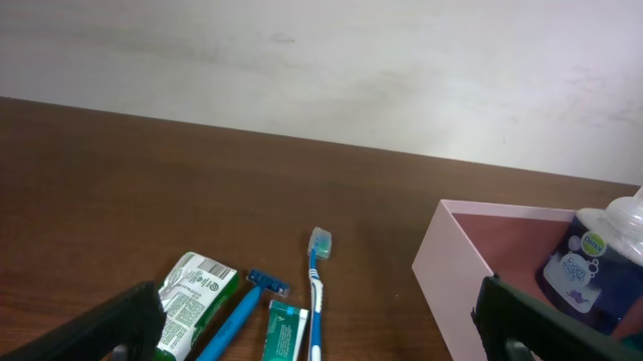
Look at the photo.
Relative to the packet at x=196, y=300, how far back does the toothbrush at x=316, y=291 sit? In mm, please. 54 millimetres
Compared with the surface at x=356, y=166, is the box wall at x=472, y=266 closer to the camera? yes
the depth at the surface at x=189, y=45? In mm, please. 541 millimetres
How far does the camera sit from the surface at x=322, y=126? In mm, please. 621 millimetres
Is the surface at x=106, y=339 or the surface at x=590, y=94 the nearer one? the surface at x=106, y=339
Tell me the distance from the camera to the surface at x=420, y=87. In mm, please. 586 millimetres
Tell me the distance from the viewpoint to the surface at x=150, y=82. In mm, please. 570 millimetres
